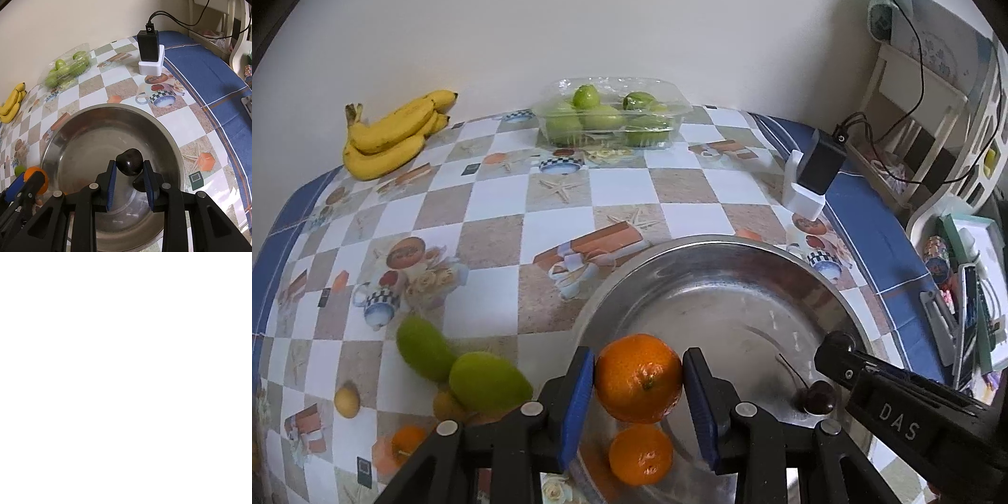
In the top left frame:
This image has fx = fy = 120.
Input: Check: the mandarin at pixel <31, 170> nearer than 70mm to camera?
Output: no
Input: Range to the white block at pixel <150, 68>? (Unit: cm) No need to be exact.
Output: Estimated at 23cm.
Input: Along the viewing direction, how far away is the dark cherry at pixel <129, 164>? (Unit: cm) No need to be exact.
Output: I'd say 11cm.
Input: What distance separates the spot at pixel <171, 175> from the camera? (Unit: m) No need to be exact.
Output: Maybe 0.13m.
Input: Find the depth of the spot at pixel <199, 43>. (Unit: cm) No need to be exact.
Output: It's roughly 29cm from the lens.
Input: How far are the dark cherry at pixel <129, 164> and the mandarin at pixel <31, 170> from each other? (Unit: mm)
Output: Approximately 131mm.
